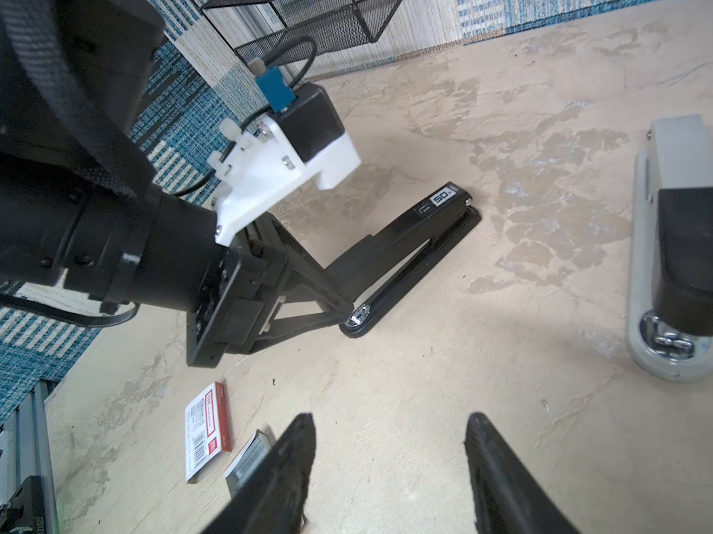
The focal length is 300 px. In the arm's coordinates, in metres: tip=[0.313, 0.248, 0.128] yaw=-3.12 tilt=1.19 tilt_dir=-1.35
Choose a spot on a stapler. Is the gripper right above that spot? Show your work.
Stapler: at (420, 232)
Spot straight below the gripper: (473, 472)
Offset right in the image ≈ -0.004 m
Offset up in the image ≈ 0.147 m
Image right, in the arm's axes = (cos(yaw), sin(yaw)) = (cos(-3.12), sin(-3.12)) = (-1.000, -0.022)
Image up, in the arm's axes = (-sin(yaw), cos(yaw)) = (0.022, -1.000)
Move = offset right * image right + offset up * image up = -0.004 * (-1.000, -0.022) + 0.147 * (0.022, -1.000) = (0.007, -0.147) m
Target = tip + move = (0.313, 0.248) + (0.007, -0.147) = (0.320, 0.101) m
Distance to move = sqrt(0.007^2 + (-0.147)^2) = 0.147 m
Lined up (within 0.02 m)? 0.147 >= 0.02, so no
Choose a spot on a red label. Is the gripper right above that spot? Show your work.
Red label: at (210, 430)
Spot straight below the gripper: (473, 472)
Offset right in the image ≈ -0.230 m
Offset up in the image ≈ 0.042 m
Image right, in the arm's axes = (cos(yaw), sin(yaw)) = (cos(-3.12), sin(-3.12)) = (-1.000, -0.022)
Image up, in the arm's axes = (-sin(yaw), cos(yaw)) = (0.022, -1.000)
Move = offset right * image right + offset up * image up = -0.230 * (-1.000, -0.022) + 0.042 * (0.022, -1.000) = (0.231, -0.037) m
Target = tip + move = (0.313, 0.248) + (0.231, -0.037) = (0.544, 0.211) m
Distance to move = sqrt(0.231^2 + (-0.037)^2) = 0.234 m
Lined up (within 0.02 m)? 0.234 >= 0.02, so no
